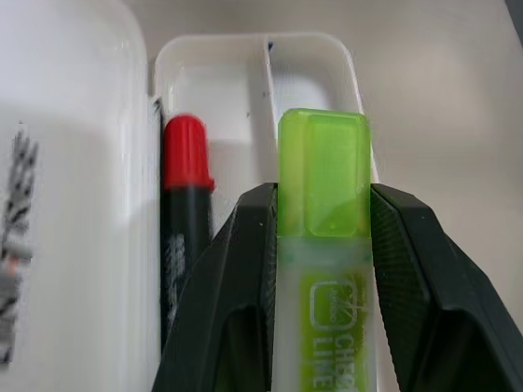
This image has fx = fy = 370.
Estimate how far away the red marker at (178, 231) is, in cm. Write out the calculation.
Real size ≈ 1.7 cm
Opposite edges: (161, 231), (210, 232)
Apparent size = sqrt((210 - 161)^2 + (232 - 231)^2) = 49 px
Depth = focal length * real size / apparent size = 370 * 1.7 / 49 = 12.8 cm
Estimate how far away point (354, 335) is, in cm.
8.4
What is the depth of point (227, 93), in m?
0.165
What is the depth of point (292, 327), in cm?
8.4
